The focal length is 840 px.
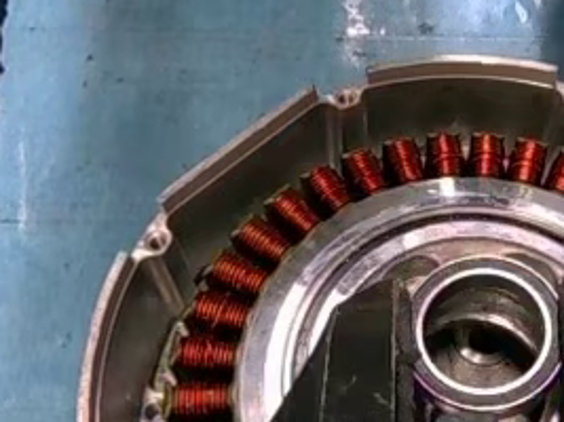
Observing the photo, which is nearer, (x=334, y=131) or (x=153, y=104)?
(x=334, y=131)

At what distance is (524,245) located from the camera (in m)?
0.110

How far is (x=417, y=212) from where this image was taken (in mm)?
115

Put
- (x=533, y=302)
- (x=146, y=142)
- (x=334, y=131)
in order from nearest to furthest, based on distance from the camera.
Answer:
1. (x=533, y=302)
2. (x=334, y=131)
3. (x=146, y=142)

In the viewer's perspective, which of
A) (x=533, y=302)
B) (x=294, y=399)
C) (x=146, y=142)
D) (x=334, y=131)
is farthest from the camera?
(x=146, y=142)

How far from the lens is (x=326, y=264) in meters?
0.112

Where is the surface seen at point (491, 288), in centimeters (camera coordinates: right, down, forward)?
(2.7, 1.0, 10.3)

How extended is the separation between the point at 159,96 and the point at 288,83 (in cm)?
2.5

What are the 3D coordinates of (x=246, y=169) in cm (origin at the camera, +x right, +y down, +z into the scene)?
(-0.5, -0.6, 11.7)

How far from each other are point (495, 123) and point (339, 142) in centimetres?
2.4

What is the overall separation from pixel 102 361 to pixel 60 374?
0.127 ft

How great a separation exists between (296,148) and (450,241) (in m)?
0.026

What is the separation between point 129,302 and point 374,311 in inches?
1.37

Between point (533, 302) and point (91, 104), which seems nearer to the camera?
point (533, 302)

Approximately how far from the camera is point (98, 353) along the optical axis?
10.2cm

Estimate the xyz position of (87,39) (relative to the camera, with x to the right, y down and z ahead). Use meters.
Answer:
(-0.039, -0.035, 0.177)

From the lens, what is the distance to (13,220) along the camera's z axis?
0.154m

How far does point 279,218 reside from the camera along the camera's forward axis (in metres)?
0.119

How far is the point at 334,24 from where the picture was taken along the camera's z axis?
17.4 cm

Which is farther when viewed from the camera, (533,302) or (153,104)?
(153,104)

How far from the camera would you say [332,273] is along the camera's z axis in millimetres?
111

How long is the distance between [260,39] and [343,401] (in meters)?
0.114

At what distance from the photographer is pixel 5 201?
157 mm
